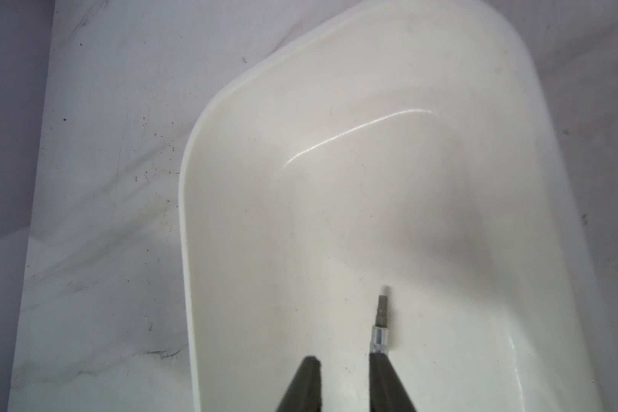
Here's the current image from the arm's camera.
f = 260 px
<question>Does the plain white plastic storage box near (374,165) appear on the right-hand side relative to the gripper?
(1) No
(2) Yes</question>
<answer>2</answer>
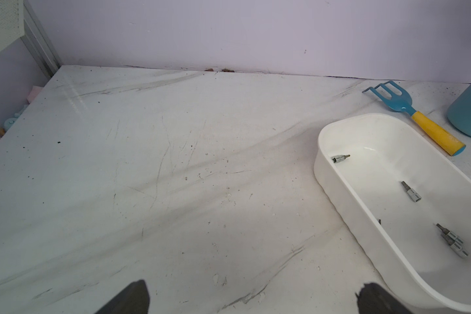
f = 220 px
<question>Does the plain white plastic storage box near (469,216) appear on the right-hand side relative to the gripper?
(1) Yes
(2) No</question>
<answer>1</answer>
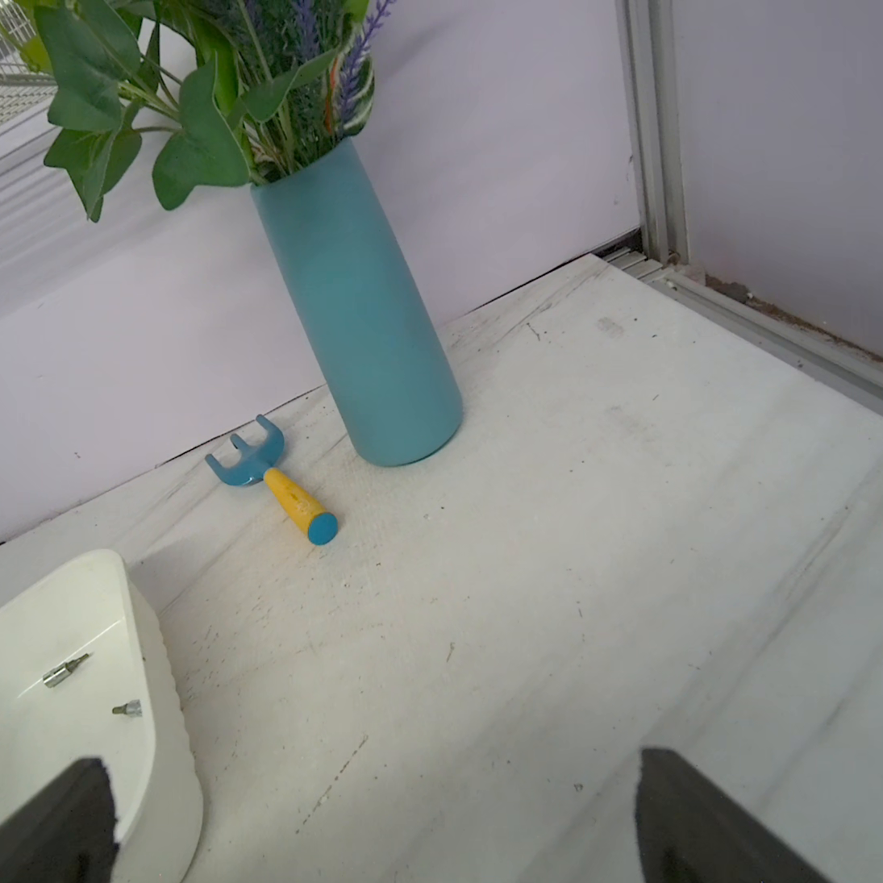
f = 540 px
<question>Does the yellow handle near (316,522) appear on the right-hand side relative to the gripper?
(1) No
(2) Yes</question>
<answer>1</answer>
